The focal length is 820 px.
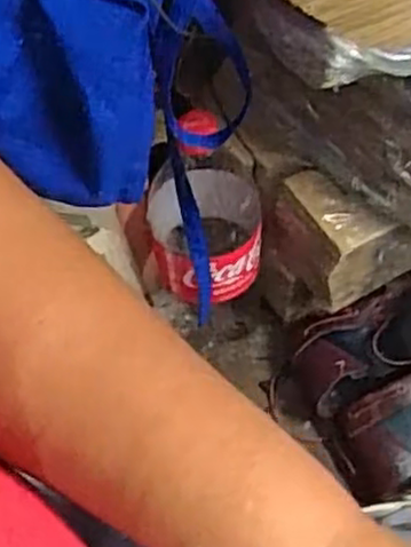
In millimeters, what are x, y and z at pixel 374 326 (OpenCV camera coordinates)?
(162, 51, 783)

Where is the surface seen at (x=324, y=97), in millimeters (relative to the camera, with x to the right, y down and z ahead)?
(91, -134, 628)

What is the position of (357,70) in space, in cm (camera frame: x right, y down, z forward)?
(8.4, -11.2, 45.6)

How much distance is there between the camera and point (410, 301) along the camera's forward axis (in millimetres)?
781

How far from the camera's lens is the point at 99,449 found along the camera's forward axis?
0.797 ft

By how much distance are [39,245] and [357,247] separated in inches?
16.90

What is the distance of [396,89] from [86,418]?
1.321 feet

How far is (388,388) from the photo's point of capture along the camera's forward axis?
2.444ft

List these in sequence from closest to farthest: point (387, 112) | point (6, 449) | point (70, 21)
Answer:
point (6, 449) → point (70, 21) → point (387, 112)

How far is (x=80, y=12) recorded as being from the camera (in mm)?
426

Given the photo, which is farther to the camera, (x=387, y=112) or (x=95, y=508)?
(x=387, y=112)

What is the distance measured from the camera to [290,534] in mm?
230

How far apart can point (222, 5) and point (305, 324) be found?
1.359ft

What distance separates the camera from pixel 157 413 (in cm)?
24.6

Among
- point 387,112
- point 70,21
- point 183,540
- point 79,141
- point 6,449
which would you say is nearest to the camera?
point 183,540

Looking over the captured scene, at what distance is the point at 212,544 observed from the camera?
23.1 centimetres

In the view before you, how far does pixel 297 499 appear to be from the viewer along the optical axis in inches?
9.38

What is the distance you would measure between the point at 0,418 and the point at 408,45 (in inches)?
13.10

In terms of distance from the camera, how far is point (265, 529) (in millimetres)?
229

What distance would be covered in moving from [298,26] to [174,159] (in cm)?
16.6

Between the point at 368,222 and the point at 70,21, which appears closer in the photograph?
the point at 70,21

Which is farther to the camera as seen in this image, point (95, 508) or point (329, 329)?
point (329, 329)
